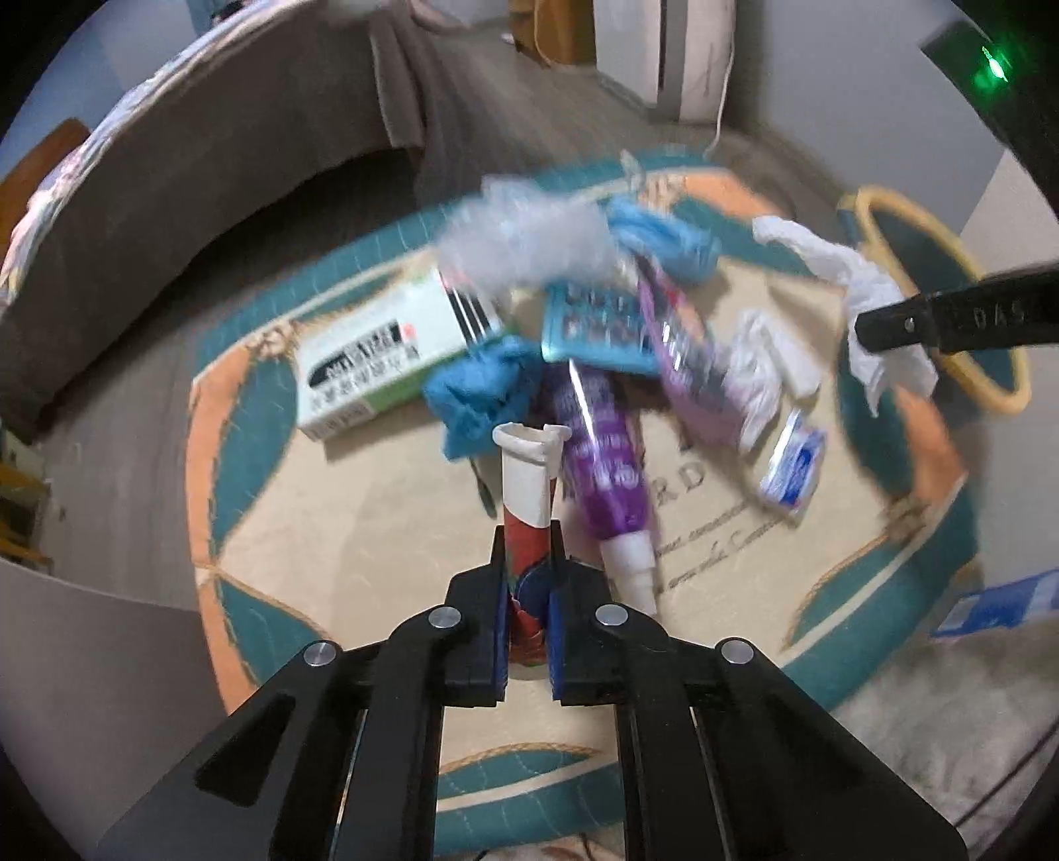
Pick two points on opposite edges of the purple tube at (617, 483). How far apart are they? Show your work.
Real size ~ 3.1 cm
Edge pixels: (576, 497), (642, 476)
Apparent size = sqrt((642 - 576)**2 + (497 - 476)**2) = 69 px
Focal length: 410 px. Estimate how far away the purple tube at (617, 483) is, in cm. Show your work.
Depth = focal length * real size / apparent size = 410 * 3.1 / 69 = 18.4 cm
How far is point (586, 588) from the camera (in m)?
0.085
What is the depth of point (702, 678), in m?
0.060
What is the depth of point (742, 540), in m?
0.179
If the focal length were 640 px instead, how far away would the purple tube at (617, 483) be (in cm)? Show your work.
Depth = focal length * real size / apparent size = 640 * 3.1 / 69 = 28.8 cm
